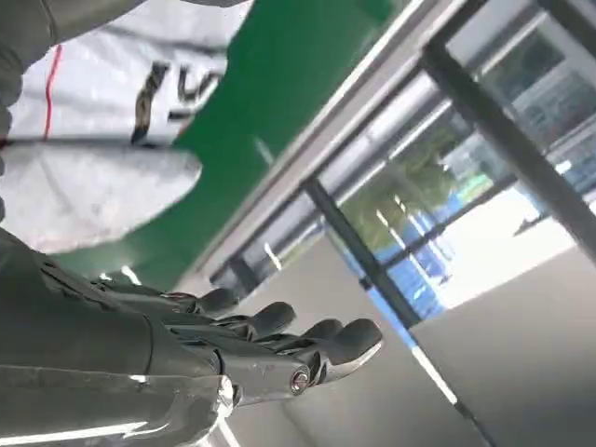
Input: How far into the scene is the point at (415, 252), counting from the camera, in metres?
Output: 3.139 m.
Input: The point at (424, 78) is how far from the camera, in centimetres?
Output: 283.5 cm.
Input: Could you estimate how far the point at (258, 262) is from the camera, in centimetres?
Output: 410.8 cm.
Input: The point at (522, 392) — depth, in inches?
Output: 108.7 in.
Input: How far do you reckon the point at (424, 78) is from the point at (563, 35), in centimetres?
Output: 80.3 cm.
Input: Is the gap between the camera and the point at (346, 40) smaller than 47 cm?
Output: No.
